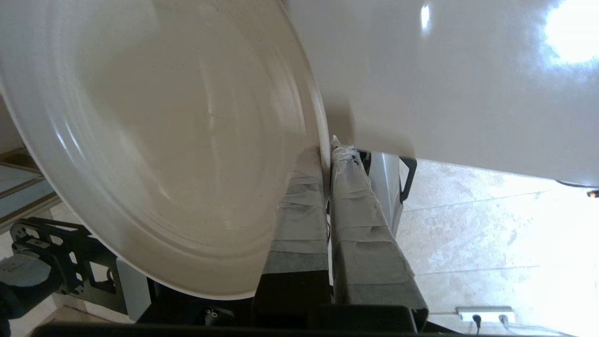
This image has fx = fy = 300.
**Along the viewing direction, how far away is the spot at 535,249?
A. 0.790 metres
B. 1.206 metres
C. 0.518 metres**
B. 1.206 metres

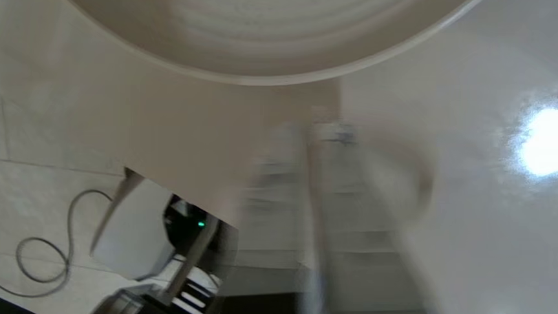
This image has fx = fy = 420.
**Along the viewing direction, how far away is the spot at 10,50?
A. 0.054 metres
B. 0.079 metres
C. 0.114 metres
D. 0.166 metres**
D. 0.166 metres

